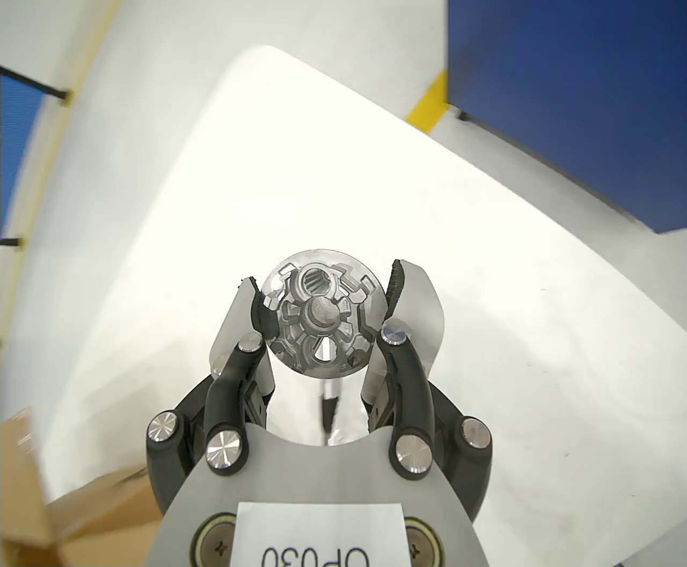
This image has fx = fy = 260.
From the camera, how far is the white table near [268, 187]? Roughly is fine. 28 centimetres
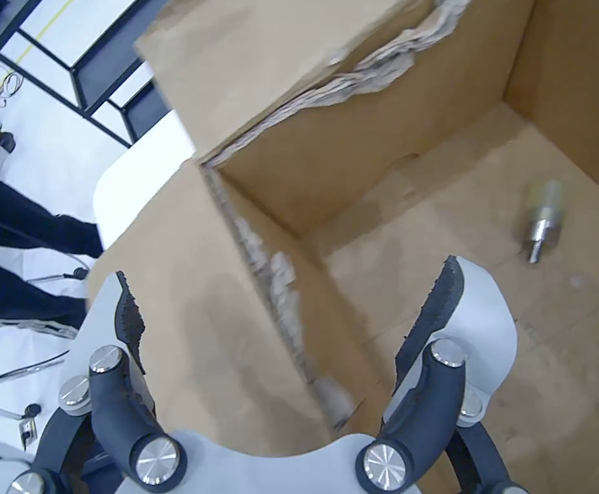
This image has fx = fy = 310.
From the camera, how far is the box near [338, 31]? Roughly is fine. 16 centimetres
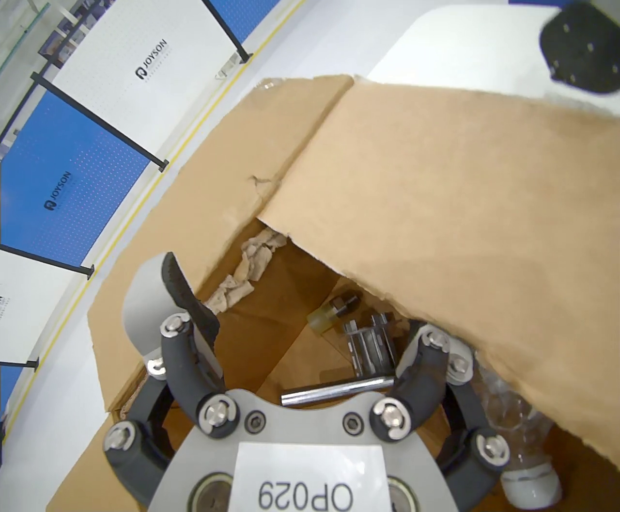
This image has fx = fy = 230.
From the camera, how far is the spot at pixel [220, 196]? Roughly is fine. 18 centimetres
